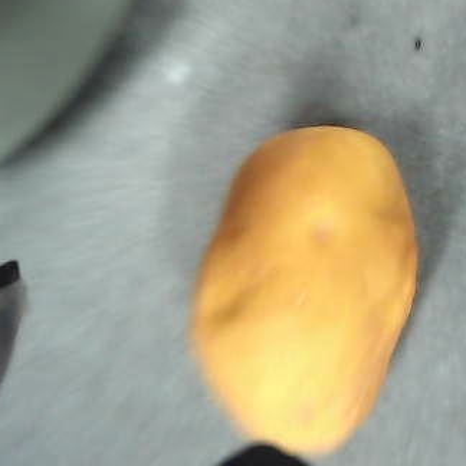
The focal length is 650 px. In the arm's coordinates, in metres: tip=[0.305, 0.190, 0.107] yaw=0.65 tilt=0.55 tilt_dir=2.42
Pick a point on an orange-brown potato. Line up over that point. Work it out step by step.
Orange-brown potato: pixel (307, 278)
Where the gripper would land: (268, 275)
Gap right in the image ≈ 0.009 m
Gap up in the image ≈ -0.001 m
Image right, in the arm's axes = (cos(yaw), sin(yaw)) = (cos(0.65), sin(0.65)) = (0.796, 0.605)
Image up, in the arm's axes = (-sin(yaw), cos(yaw)) = (-0.605, 0.796)
Move = gap right × image right + gap up × image up = 0.009 × (0.796, 0.605) + (-0.001) × (-0.605, 0.796) = (0.008, 0.005) m
Goal = tip + move = (0.305, 0.190) + (0.008, 0.005) = (0.313, 0.195) m
Distance to move = √(0.008² + 0.005²) = 0.009 m
Already lined up (within 0.02 m)? 0.009 < 0.02, so yes
